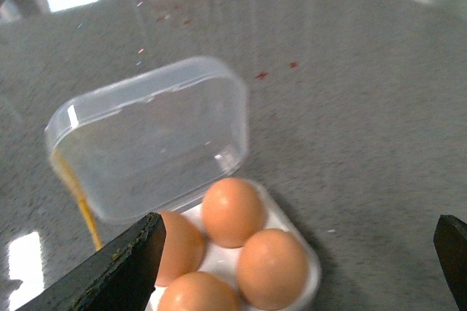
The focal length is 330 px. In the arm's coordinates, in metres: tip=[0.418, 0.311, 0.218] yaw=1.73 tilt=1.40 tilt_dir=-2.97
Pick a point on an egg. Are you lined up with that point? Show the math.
Egg: pixel (198, 309)
Going straight down, the gripper lands: below the picture
Error right in the picture ≈ -0.044 m
Error up in the picture ≈ 0.008 m
Picture right, in the arm's axes = (cos(yaw), sin(yaw)) = (cos(1.73), sin(1.73)) = (-0.159, 0.987)
Picture up, in the arm's axes = (-sin(yaw), cos(yaw)) = (-0.987, -0.159)
Move = error right * picture right + error up * picture up = -0.044 * (-0.159, 0.987) + 0.008 * (-0.987, -0.159) = (-0.001, -0.045) m
New position = tip + move = (0.418, 0.311) + (-0.001, -0.045) = (0.417, 0.266) m
Length of the move = sqrt((-0.001)^2 + (-0.045)^2) = 0.045 m
Lined up (within 0.02 m)? 0.045 >= 0.02, so no
